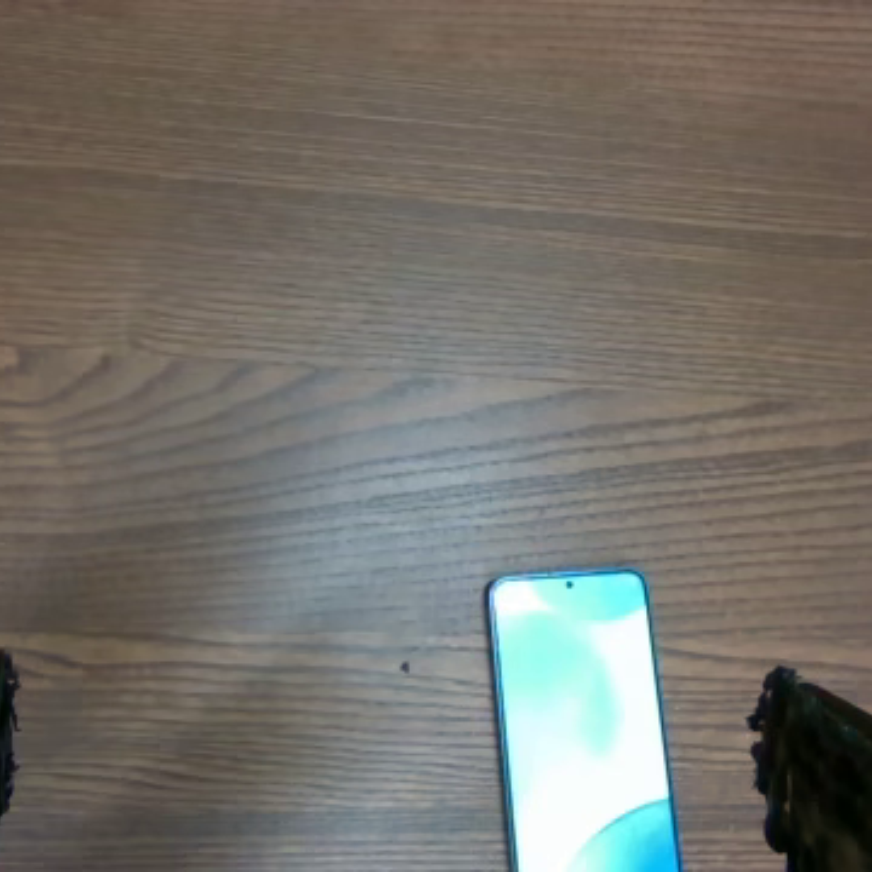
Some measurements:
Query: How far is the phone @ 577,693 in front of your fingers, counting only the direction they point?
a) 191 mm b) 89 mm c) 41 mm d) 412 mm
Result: a
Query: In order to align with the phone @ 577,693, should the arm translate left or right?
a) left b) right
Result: b
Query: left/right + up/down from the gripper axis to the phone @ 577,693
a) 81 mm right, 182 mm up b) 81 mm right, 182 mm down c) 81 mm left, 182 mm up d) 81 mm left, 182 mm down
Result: b
